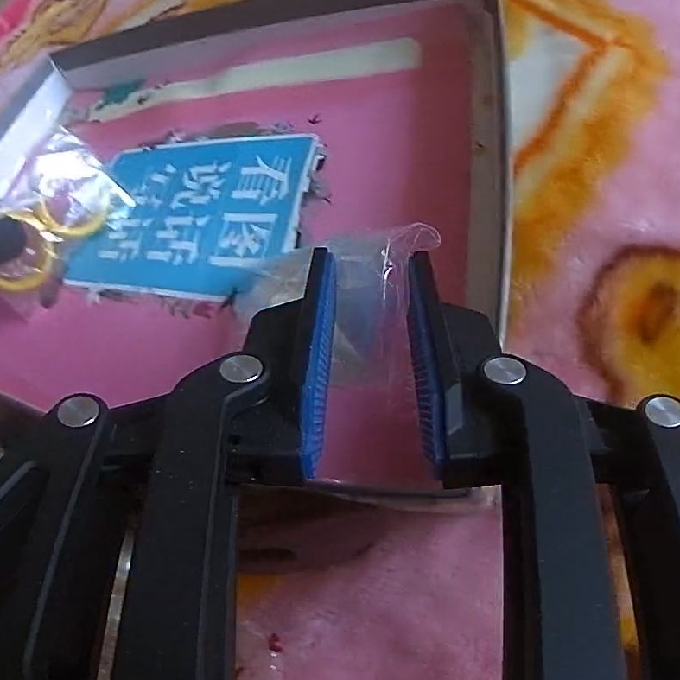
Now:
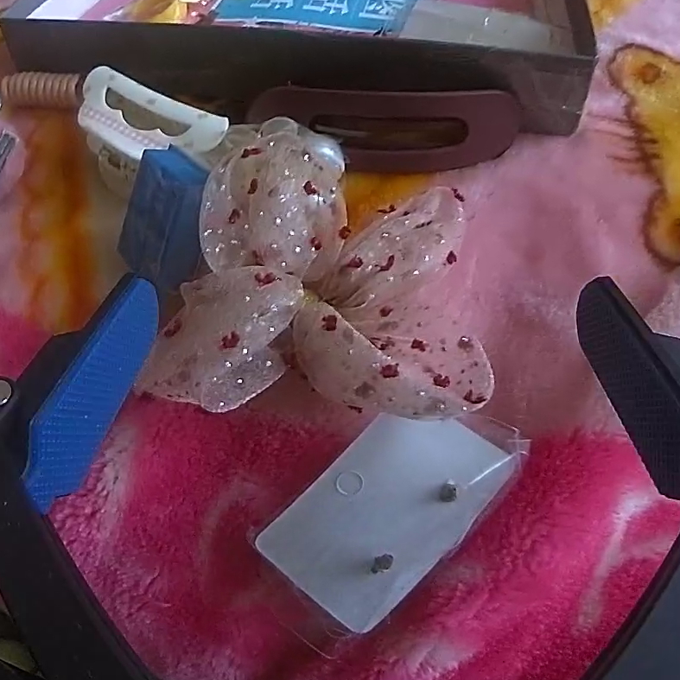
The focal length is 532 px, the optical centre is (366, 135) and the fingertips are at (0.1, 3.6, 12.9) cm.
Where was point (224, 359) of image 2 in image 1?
out of view
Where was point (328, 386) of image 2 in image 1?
out of view
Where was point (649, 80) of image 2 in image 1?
[653, 332]
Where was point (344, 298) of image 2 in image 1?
out of view
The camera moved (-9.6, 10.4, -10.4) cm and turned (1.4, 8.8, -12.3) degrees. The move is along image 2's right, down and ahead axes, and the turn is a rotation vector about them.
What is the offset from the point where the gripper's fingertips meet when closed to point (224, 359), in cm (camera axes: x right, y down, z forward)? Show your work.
In image 1: out of view, so can't triangulate
Depth ≈ 11.3 cm
Right of the camera ≈ -3.3 cm
Down from the camera ≈ 5.2 cm
From the fingertips = (right, down, depth) - fingertips = (-3.3, 5.2, 11.3) - (0.1, 3.6, 12.9) = (-3.4, 1.6, -1.6) cm
Between the fingers? maybe
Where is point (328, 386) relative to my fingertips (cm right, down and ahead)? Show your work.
In image 1: out of view, so can't triangulate
Depth ≈ 12.3 cm
Right of the camera ≈ -1.0 cm
Down from the camera ≈ 6.3 cm
From the fingertips = (right, down, depth) - fingertips = (-1.0, 6.3, 12.3) - (0.1, 3.6, 12.9) = (-1.1, 2.7, -0.6) cm
Between the fingers? no
